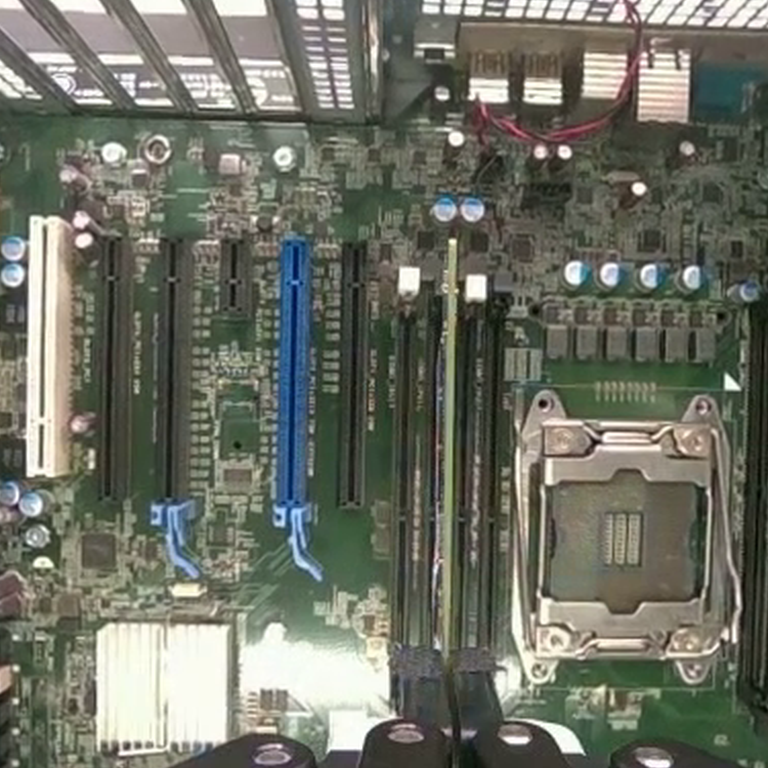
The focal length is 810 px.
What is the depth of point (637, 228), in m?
0.285
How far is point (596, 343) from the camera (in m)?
0.281
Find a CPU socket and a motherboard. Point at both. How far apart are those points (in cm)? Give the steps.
CPU socket: at (623, 560), depth ≈ 28.4 cm
Motherboard: at (326, 400), depth ≈ 28.2 cm
Gap across the image ≈ 11.9 cm
Depth gap = 28.4 - 28.2 = 0.2 cm
Total distance = √(gap across the image² + depth gap²) = √(11.9² + 0.2²) = 11.9 cm
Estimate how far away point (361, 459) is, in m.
0.281
